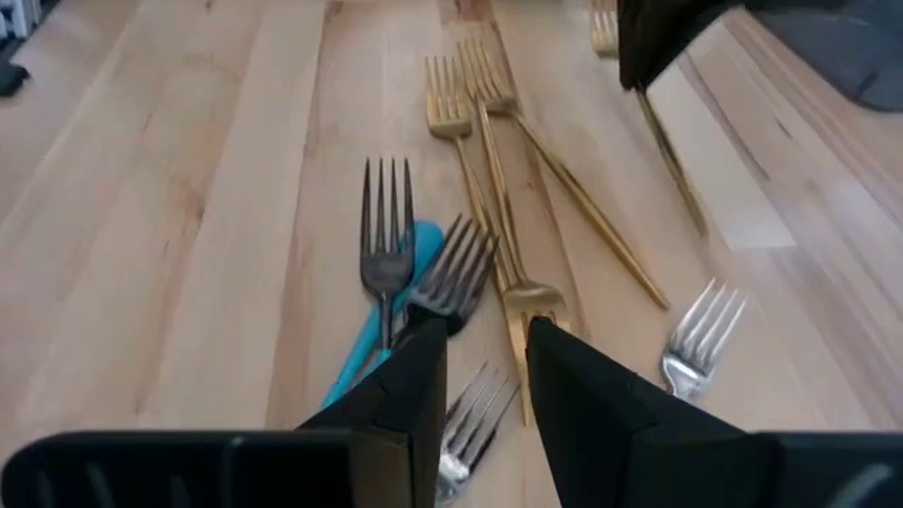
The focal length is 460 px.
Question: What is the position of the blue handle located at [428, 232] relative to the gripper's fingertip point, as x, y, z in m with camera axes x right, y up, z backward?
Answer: (-0.021, 0.031, -0.122)

